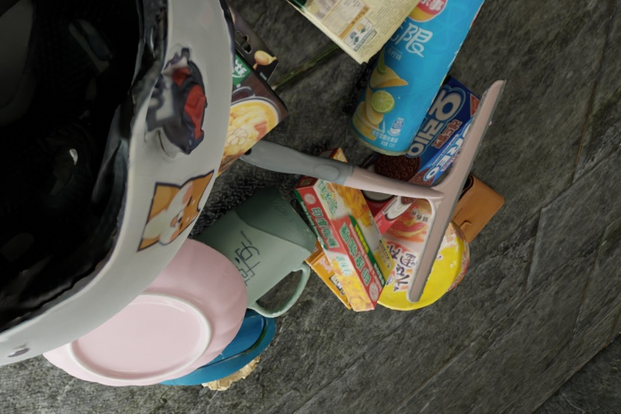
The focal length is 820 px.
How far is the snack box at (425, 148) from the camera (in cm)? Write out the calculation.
Edge pixels: (476, 96), (369, 208)
Real span across the line of sight ≈ 17.6 cm
Apparent span = √((476 - 369)² + (208 - 96)²) = 155 px
Depth = focal length × real span / apparent span = 820 × 17.6 / 155 = 93.1 cm
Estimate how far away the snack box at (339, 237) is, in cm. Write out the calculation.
Edge pixels: (312, 179), (371, 310)
Real span across the line of sight ≈ 14.9 cm
Apparent span = √((371 - 312)² + (310 - 179)²) = 144 px
Depth = focal length × real span / apparent span = 820 × 14.9 / 144 = 84.8 cm
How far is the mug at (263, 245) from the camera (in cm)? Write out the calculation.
Edge pixels: (227, 212), (294, 304)
Real span across the line of sight ≈ 11.1 cm
Apparent span = √((294 - 227)² + (304 - 212)²) = 114 px
Depth = focal length × real span / apparent span = 820 × 11.1 / 114 = 79.8 cm
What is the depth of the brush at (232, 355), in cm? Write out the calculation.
Edge pixels: (161, 384), (276, 321)
Real span across the line of sight ≈ 13.6 cm
Apparent span = √((276 - 161)² + (384 - 321)²) = 131 px
Depth = focal length × real span / apparent span = 820 × 13.6 / 131 = 85.1 cm
